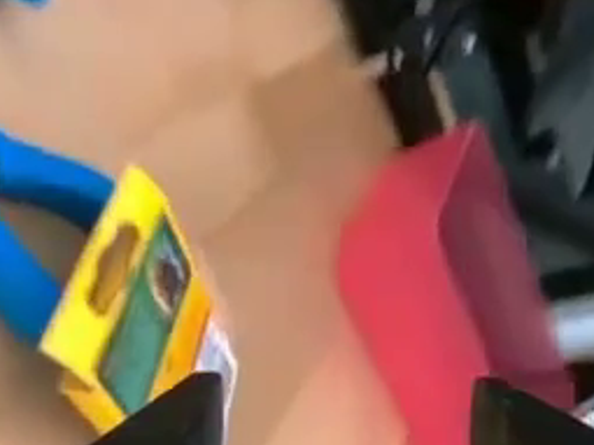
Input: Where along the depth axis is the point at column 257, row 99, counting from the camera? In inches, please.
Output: 16.2 in from the camera.
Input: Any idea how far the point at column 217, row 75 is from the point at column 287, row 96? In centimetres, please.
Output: Close to 7.4 cm.
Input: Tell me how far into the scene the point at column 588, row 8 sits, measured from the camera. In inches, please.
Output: It's 10.9 in away.
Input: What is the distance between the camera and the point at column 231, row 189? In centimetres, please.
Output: Approximately 36.6 cm.
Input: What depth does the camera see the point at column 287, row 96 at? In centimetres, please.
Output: It's 44.6 cm away.
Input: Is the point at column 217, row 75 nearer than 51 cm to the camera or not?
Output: yes
